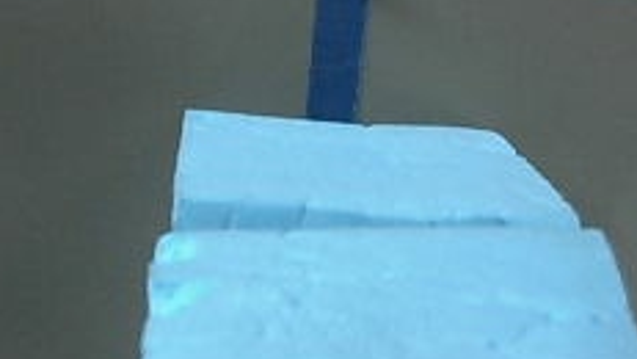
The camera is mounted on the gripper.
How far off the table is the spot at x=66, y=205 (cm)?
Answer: 0.0 centimeters
